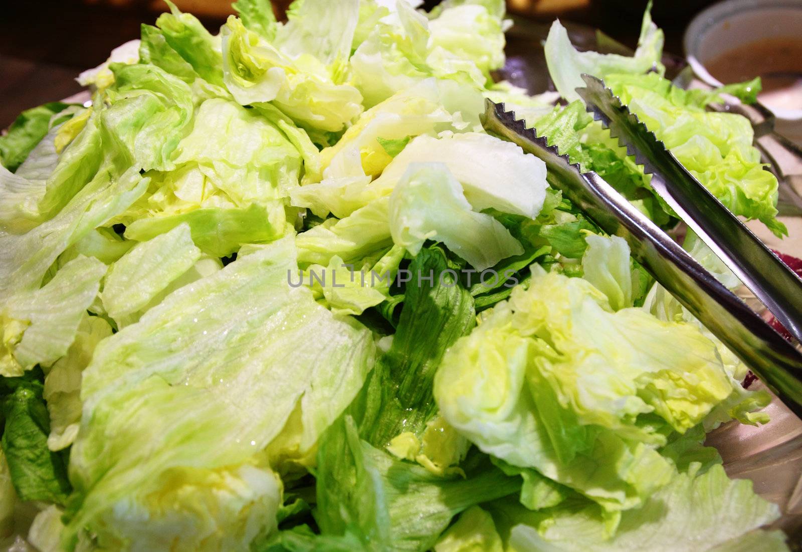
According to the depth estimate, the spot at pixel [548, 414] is 0.25 meters from the camera.
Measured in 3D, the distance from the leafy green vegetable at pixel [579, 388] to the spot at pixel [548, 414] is 0.02 meters.
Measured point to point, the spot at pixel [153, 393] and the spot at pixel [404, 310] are 0.10 meters apart.
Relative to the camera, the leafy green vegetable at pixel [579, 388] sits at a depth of 0.24 meters.
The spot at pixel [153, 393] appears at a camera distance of 0.25 meters.
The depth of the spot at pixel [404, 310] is 0.28 meters.
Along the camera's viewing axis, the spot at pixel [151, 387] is 0.25 meters out.
